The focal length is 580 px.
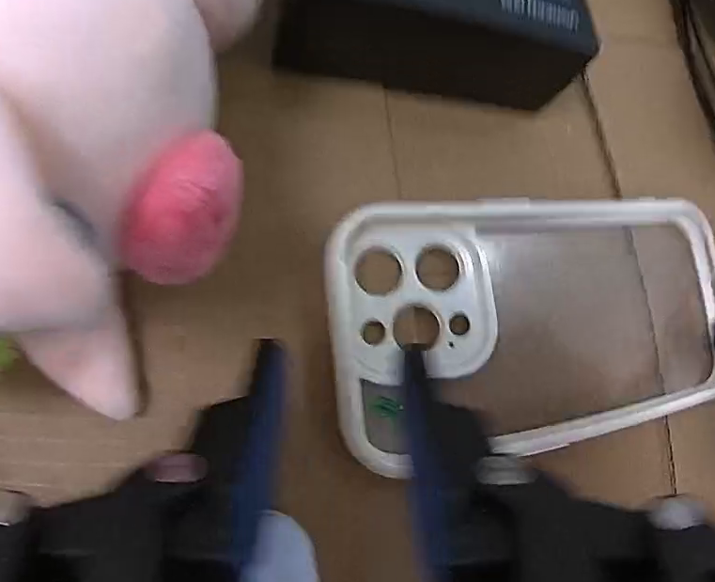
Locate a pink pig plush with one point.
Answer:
[8, 100]

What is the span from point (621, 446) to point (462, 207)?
0.098 m

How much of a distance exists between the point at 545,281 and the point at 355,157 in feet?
0.245

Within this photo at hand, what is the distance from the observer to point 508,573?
74 mm

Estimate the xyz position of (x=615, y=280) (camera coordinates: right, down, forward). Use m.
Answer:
(0.092, -0.001, 0.192)

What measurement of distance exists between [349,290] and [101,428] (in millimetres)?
80

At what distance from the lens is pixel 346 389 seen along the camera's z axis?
15.7 centimetres

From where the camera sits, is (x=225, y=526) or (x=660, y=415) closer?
(x=225, y=526)

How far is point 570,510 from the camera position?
0.078 metres

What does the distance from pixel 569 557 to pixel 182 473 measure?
0.188 ft

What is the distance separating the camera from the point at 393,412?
6.31 inches

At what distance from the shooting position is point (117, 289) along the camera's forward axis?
0.153 m

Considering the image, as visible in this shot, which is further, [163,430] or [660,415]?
[660,415]

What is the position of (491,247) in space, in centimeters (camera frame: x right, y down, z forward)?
(4.3, -1.3, 18.3)

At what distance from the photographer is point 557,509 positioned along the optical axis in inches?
3.05

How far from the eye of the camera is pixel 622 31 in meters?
0.226

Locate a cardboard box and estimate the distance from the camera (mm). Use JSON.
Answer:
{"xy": [488, 137], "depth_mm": 193}

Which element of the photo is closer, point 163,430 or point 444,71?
point 163,430

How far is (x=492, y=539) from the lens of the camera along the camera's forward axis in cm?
7.8
